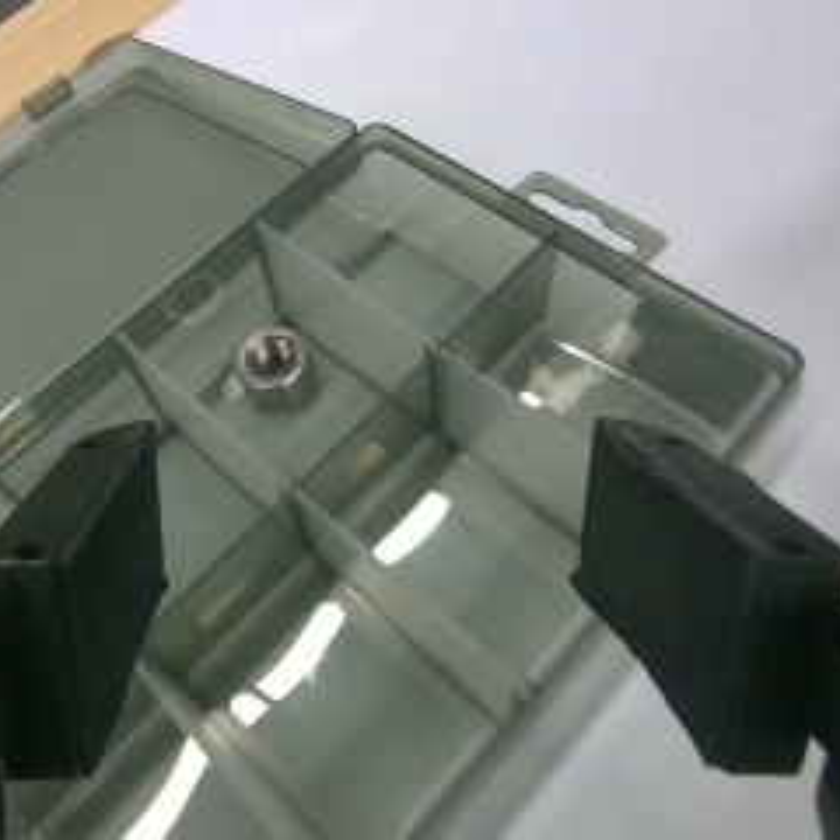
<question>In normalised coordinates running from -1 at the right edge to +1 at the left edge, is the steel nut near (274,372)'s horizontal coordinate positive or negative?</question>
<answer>Positive.</answer>
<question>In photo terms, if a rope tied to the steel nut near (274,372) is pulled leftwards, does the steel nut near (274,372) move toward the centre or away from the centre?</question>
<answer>Away from the centre.</answer>
